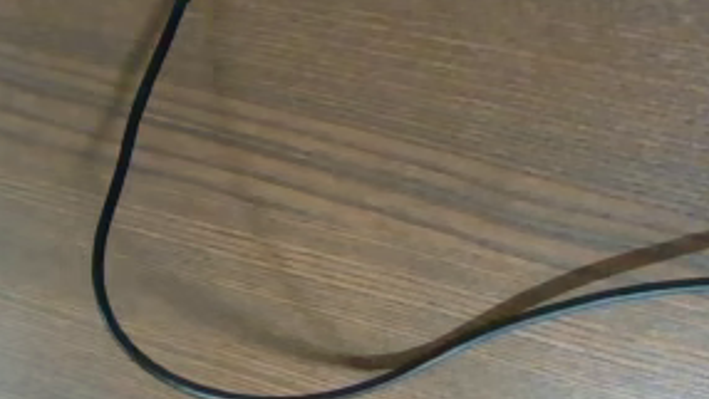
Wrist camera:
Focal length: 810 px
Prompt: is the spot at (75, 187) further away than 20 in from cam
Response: No

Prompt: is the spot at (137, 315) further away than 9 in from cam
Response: Yes

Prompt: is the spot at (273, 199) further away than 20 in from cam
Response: No

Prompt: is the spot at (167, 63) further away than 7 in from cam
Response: Yes

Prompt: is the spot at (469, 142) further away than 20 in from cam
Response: No

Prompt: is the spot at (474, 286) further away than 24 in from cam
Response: No

